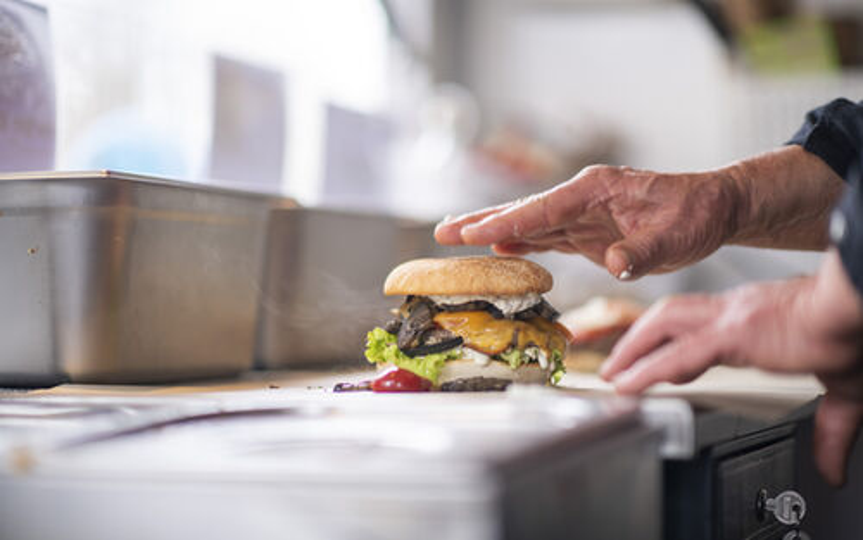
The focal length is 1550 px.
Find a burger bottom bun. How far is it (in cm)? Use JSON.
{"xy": [491, 371], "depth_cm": 100.0}
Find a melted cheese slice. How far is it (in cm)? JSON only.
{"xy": [501, 332], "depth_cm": 100.1}
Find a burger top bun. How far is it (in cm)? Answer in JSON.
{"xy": [468, 276], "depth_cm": 99.9}
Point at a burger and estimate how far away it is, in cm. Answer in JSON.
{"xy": [468, 326], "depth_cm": 100.4}
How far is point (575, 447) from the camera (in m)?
0.709
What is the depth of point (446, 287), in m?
0.998
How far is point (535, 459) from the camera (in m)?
0.678
